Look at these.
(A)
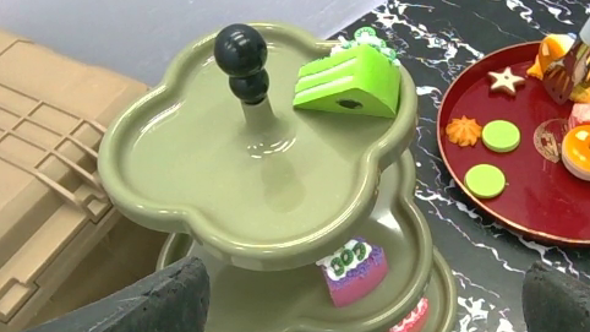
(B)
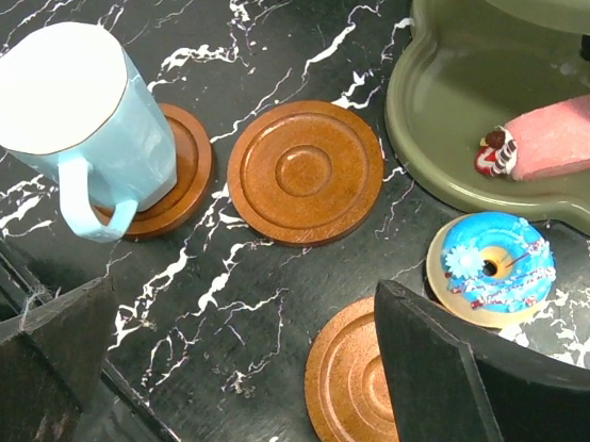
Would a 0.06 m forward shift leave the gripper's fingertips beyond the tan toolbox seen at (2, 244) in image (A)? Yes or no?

no

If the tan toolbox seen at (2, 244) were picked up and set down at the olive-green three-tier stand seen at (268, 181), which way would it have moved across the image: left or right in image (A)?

right

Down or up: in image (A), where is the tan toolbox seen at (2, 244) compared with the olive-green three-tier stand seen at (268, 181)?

down

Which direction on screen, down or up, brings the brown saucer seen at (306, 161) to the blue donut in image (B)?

down

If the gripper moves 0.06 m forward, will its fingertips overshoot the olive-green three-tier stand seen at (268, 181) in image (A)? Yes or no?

no

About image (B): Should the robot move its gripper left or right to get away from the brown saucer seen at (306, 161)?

left

